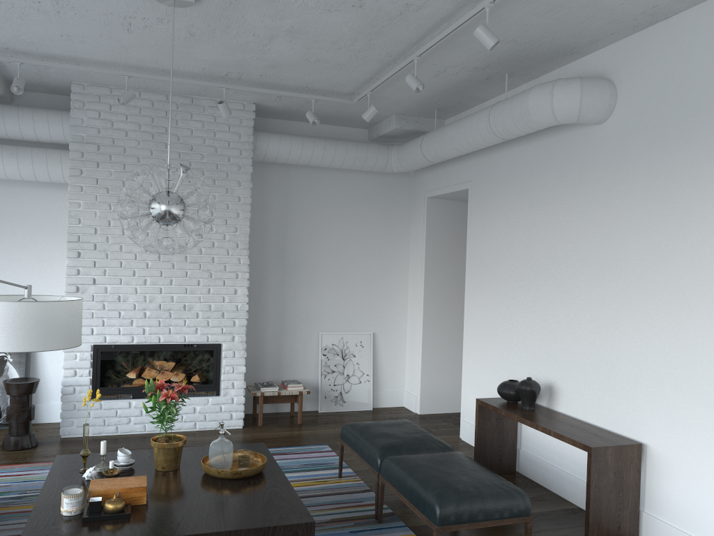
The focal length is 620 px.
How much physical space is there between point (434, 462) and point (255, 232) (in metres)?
3.71

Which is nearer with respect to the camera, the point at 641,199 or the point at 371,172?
the point at 641,199

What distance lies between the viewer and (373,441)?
425 cm

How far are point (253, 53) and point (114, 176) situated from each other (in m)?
1.94

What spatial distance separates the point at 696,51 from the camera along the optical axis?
3.57m

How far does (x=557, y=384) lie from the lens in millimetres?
4667

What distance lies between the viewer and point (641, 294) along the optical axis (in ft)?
12.8

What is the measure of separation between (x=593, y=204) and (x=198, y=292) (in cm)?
364

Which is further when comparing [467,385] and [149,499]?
[467,385]

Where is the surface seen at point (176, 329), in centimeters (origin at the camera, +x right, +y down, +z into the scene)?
(-173, 58, 590)

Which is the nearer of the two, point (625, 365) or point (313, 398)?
point (625, 365)

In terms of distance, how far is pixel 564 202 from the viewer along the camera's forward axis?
15.3ft

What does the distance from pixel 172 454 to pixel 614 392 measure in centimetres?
284

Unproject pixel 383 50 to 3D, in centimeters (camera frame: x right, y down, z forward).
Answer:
(20, -158, 451)

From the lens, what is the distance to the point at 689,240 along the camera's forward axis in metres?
3.58

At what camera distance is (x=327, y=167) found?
6.63m

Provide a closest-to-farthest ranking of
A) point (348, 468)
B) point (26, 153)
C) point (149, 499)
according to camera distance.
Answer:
point (149, 499) < point (348, 468) < point (26, 153)

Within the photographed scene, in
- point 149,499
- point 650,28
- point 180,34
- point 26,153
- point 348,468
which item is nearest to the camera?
point 149,499

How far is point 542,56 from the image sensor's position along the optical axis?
178 inches

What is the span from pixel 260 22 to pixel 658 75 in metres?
2.55

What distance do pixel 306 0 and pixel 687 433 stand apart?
3.37 metres

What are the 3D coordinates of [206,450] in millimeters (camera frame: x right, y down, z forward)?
(-988, 1199, 4065)

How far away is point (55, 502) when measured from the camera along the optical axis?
312 cm
